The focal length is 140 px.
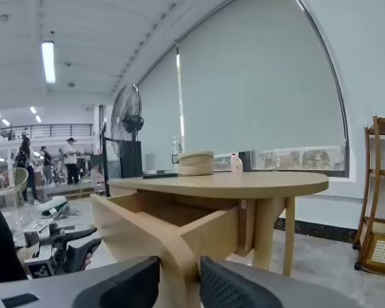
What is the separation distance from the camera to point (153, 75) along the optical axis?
2.975m

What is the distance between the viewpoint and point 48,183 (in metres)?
3.636

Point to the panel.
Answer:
(157, 236)

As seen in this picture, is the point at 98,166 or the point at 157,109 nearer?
the point at 157,109

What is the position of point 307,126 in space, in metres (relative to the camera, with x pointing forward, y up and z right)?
(1.070, 0.261, 0.961)

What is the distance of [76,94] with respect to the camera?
3.591m

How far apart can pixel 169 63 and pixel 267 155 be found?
2.338m

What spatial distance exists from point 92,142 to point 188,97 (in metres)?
5.225

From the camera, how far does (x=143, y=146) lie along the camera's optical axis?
326.9 centimetres

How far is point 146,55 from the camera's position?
2713 millimetres

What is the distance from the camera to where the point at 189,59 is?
213.1 centimetres

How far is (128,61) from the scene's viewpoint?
10.163 ft

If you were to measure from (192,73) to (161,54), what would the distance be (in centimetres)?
119.1

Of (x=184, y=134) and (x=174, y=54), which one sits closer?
(x=184, y=134)

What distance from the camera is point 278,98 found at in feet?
4.086

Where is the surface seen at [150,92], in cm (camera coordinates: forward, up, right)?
(304.9, 136.0, -88.3)

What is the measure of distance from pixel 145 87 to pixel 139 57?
26.55 inches

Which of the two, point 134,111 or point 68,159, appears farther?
point 68,159
